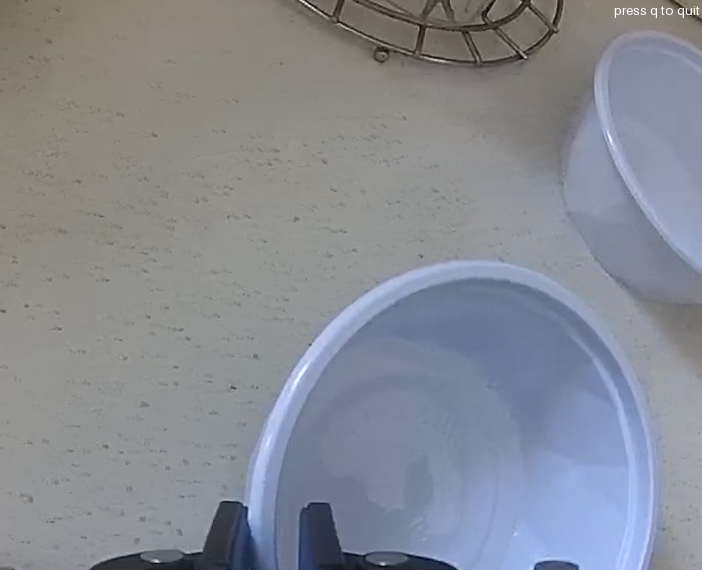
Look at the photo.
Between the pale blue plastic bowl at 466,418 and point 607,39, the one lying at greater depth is point 607,39.
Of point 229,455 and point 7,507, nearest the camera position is point 7,507.
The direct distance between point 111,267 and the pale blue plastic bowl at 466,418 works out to 11.4cm.
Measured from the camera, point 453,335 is 20.0cm away.
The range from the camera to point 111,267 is 22.6cm.
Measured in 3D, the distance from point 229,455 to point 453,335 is 7.4cm.
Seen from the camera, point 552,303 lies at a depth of 18.9cm.
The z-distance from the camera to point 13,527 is 18.7cm.
